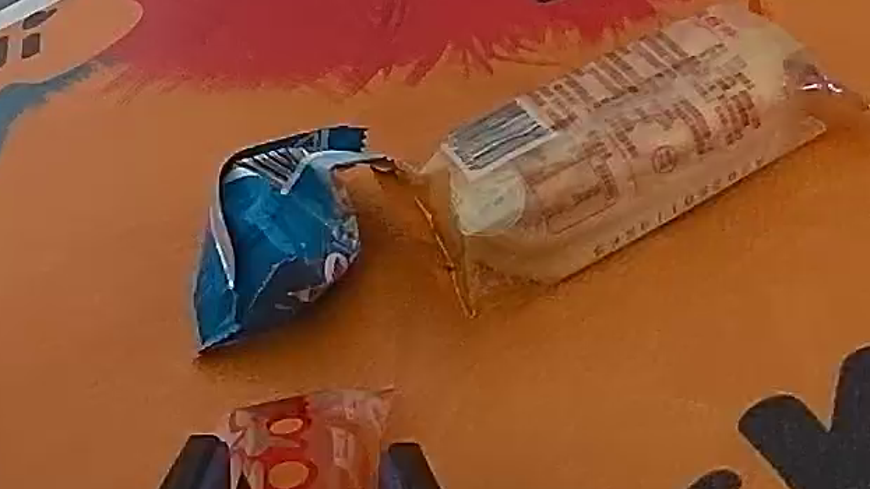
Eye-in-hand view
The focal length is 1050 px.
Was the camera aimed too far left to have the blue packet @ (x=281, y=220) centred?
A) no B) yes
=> A)
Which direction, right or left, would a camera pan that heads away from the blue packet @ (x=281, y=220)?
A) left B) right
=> B)
